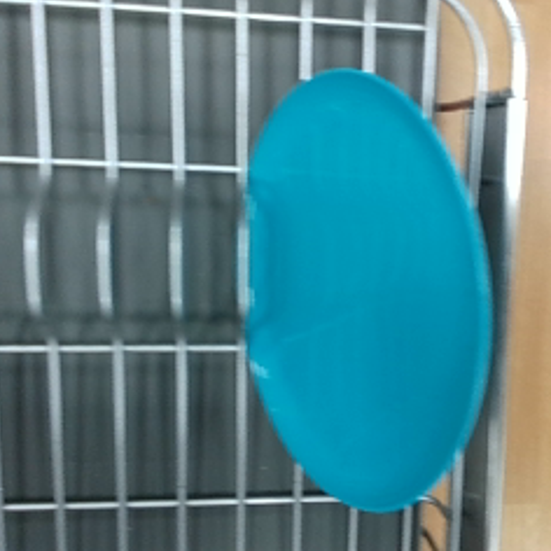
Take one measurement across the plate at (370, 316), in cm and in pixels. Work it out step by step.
Real span ≈ 17.0 cm
Opposite edges: (370, 75), (370, 510)
Span in pixels = 510 − 75 = 435 px
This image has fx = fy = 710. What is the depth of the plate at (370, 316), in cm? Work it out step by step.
Distance from the camera = focal length × real span / span in pixels = 710 × 17.0 / 435 = 27.7 cm
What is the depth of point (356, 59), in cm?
37.4
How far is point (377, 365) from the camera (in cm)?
29.3
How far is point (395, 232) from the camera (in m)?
0.28
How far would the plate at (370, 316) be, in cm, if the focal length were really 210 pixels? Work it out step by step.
Distance from the camera = focal length × real span / span in pixels = 210 × 17.0 / 435 = 8.2 cm
